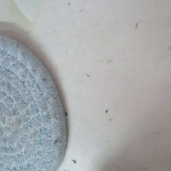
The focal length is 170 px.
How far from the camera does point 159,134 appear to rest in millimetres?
78

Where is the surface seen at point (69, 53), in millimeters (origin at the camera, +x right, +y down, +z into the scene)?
(-8, -16, 96)

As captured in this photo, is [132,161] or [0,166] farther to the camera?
[0,166]

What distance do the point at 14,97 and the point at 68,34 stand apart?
0.052m

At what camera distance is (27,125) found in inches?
4.35

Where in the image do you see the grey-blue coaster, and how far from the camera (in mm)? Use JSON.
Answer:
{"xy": [6, 113], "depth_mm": 117}

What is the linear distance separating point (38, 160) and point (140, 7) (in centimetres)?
10.0

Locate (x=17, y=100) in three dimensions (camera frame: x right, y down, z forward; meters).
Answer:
(-0.045, 0.010, 0.112)

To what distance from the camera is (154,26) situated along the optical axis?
7.5 centimetres

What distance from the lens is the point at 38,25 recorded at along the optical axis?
104 millimetres

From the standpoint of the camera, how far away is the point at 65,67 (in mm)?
98

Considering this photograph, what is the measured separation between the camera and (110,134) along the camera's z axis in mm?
89

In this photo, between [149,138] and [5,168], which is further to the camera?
[5,168]

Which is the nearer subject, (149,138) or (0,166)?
(149,138)

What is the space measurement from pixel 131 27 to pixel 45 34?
4.9cm

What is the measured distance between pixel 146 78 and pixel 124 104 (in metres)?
0.015

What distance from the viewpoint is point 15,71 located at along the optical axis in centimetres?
10.9

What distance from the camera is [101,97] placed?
0.090 meters
